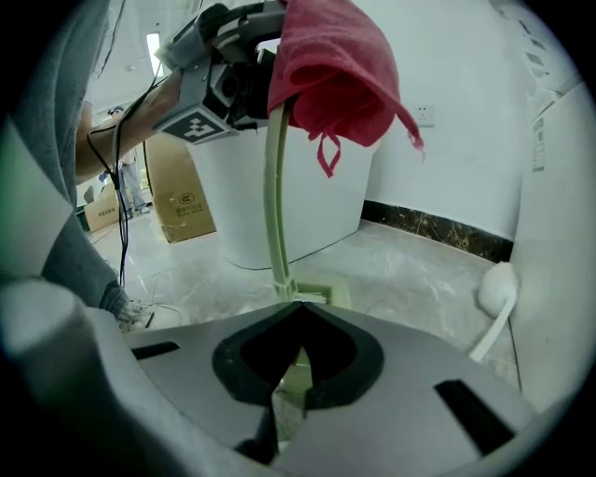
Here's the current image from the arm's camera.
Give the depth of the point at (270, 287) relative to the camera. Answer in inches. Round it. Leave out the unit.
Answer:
11
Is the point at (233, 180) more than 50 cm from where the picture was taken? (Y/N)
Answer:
N
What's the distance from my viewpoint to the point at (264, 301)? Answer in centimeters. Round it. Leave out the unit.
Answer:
25
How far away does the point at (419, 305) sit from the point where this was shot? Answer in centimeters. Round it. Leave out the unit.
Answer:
21
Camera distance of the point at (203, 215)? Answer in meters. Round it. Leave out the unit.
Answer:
0.53
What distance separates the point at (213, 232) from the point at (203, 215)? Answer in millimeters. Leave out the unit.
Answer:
89
